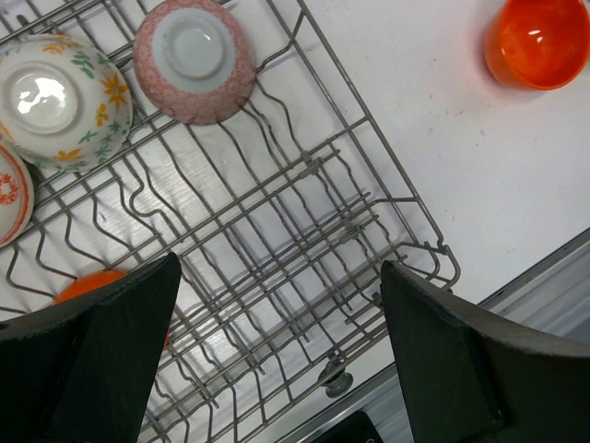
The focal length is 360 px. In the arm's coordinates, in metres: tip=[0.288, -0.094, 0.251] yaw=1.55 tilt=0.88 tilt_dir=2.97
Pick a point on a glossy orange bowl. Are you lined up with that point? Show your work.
Glossy orange bowl: at (537, 39)
Spot straight below the gripper: (249, 235)
Error right in the image ~ 0.319 m
Error up in the image ~ 0.225 m
Image right, in the arm's axes = (cos(yaw), sin(yaw)) = (cos(1.55), sin(1.55)) = (0.021, 1.000)
Image up, in the arm's axes = (-sin(yaw), cos(yaw)) = (-1.000, 0.021)
Move = error right * image right + error up * image up = 0.319 * (0.021, 1.000) + 0.225 * (-1.000, 0.021) = (-0.218, 0.324) m
Goal = tip + move = (0.288, -0.094) + (-0.218, 0.324) = (0.070, 0.230) m
Distance to move = sqrt((-0.218)**2 + 0.324**2) = 0.391 m
Lined up (within 0.02 m)? 0.391 >= 0.02, so no
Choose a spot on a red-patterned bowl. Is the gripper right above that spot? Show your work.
Red-patterned bowl: at (194, 60)
Spot straight below the gripper: (249, 235)
Error right in the image ~ -0.052 m
Error up in the image ~ 0.151 m
Image right, in the arm's axes = (cos(yaw), sin(yaw)) = (cos(1.55), sin(1.55)) = (0.021, 1.000)
Image up, in the arm's axes = (-sin(yaw), cos(yaw)) = (-1.000, 0.021)
Move = error right * image right + error up * image up = -0.052 * (0.021, 1.000) + 0.151 * (-1.000, 0.021) = (-0.152, -0.049) m
Goal = tip + move = (0.288, -0.094) + (-0.152, -0.049) = (0.136, -0.143) m
Distance to move = sqrt((-0.152)**2 + (-0.049)**2) = 0.160 m
Lined up (within 0.02 m)? 0.160 >= 0.02, so no
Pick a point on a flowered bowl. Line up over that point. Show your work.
Flowered bowl: at (66, 111)
Spot straight below the gripper: (249, 235)
Error right in the image ~ -0.151 m
Error up in the image ~ 0.103 m
Image right, in the arm's axes = (cos(yaw), sin(yaw)) = (cos(1.55), sin(1.55)) = (0.021, 1.000)
Image up, in the arm's axes = (-sin(yaw), cos(yaw)) = (-1.000, 0.021)
Move = error right * image right + error up * image up = -0.151 * (0.021, 1.000) + 0.103 * (-1.000, 0.021) = (-0.106, -0.149) m
Goal = tip + move = (0.288, -0.094) + (-0.106, -0.149) = (0.182, -0.243) m
Distance to move = sqrt((-0.106)**2 + (-0.149)**2) = 0.183 m
Lined up already (within 0.02 m)? 0.183 >= 0.02, so no
